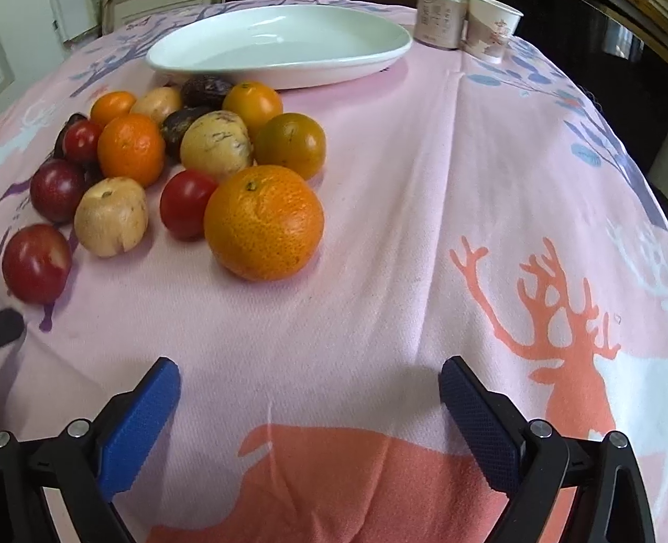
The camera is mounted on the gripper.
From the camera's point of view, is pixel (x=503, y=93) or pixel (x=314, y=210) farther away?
Pixel (x=503, y=93).

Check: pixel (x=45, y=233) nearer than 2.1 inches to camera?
No.

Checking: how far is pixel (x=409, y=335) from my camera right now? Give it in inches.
4.8 inches.

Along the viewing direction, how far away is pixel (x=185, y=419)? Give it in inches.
3.9 inches.

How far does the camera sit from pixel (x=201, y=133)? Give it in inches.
5.4 inches.

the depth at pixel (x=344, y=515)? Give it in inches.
3.3 inches.

